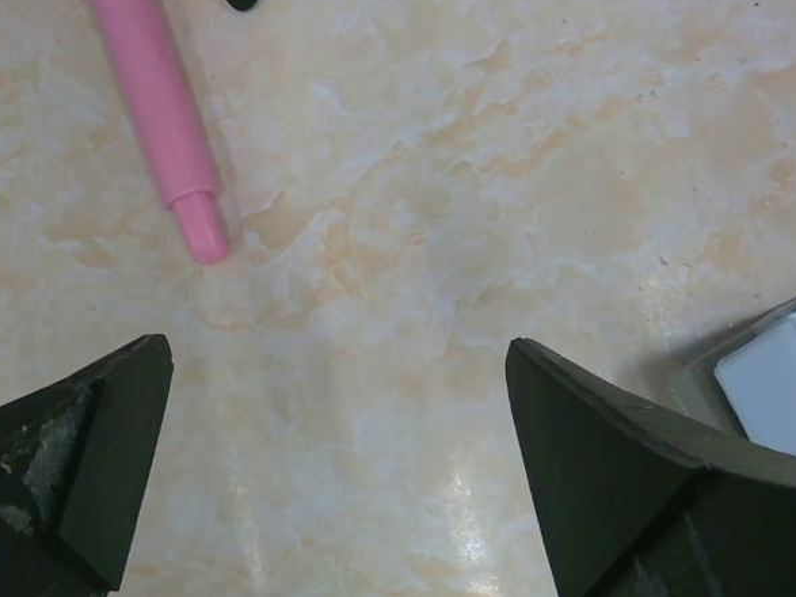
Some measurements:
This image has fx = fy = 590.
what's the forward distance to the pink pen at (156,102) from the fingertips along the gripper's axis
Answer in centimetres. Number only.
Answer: 19.4
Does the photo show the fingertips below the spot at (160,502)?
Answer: no
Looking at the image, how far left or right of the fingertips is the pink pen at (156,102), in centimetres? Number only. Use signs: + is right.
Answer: -9.6
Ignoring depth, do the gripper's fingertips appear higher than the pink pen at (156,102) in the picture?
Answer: no
